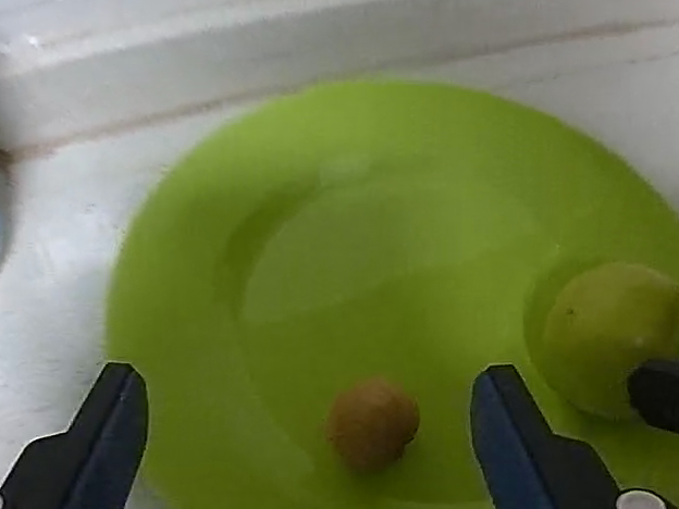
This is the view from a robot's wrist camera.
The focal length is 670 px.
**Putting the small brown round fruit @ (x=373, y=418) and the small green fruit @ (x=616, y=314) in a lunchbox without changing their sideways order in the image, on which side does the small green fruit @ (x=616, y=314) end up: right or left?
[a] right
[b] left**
a

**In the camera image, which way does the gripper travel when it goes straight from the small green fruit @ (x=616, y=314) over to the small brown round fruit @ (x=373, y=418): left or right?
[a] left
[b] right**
a

